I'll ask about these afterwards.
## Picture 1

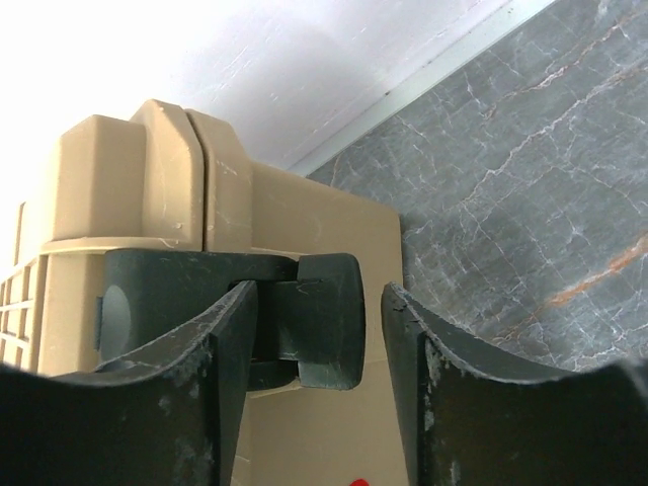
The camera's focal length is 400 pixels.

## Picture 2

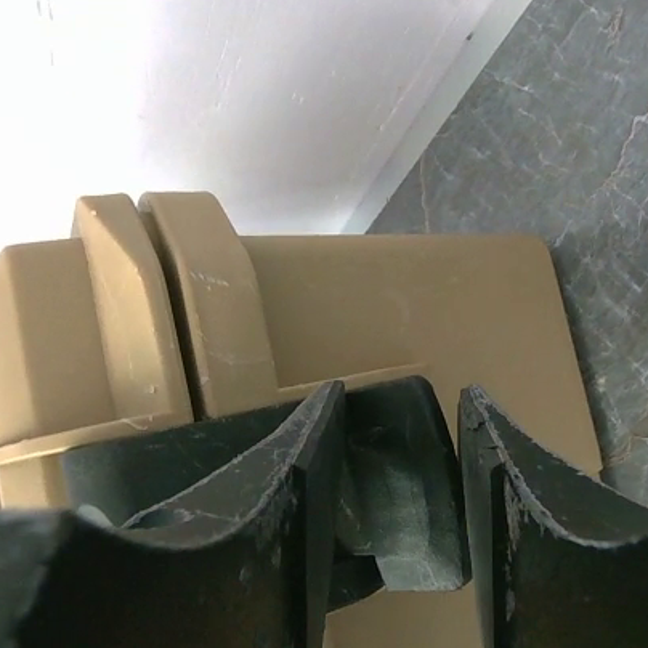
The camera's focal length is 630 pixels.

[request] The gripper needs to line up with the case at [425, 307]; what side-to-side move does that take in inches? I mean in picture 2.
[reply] Estimate: 0.4 in to the right.
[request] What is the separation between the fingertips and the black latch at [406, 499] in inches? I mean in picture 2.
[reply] About 0.9 in straight-line.
